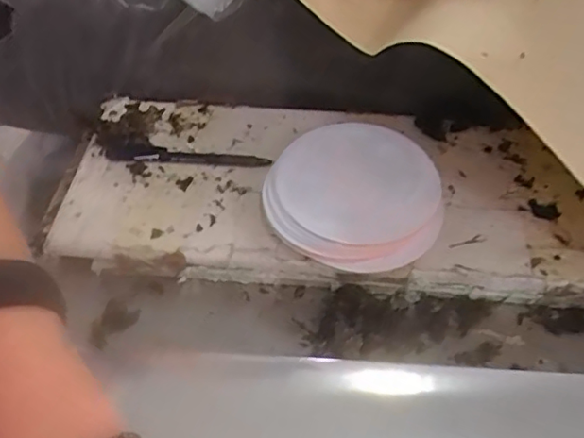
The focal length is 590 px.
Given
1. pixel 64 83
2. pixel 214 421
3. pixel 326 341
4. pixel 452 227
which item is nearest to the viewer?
pixel 214 421

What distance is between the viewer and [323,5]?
1.448 feet

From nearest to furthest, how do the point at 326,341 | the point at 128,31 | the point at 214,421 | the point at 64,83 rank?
the point at 214,421
the point at 326,341
the point at 128,31
the point at 64,83

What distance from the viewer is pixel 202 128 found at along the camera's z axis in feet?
1.665

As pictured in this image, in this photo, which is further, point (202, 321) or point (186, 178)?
point (186, 178)

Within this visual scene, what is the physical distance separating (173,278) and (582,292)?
29.1 centimetres

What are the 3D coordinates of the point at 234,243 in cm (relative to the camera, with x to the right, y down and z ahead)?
(-4.2, 1.8, 42.7)

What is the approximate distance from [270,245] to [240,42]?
0.183 m

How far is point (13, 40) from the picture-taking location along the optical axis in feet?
1.734

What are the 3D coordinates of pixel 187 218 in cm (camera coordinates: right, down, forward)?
(-7.9, 0.0, 44.6)

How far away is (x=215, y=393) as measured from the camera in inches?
13.95

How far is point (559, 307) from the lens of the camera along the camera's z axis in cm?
41.4

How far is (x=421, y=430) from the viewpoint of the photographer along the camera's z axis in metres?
0.339

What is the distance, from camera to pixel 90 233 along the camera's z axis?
435 millimetres

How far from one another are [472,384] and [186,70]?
0.351 metres

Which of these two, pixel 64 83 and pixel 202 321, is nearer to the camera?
pixel 202 321

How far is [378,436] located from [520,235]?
18.9 centimetres

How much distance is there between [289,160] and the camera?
45.3 cm

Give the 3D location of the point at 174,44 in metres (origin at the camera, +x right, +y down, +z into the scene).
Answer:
(-0.103, -0.153, 0.516)

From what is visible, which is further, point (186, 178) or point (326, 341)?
point (186, 178)

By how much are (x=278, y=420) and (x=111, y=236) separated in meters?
0.185

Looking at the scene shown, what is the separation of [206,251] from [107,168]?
0.397 feet

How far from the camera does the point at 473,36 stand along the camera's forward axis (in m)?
0.439
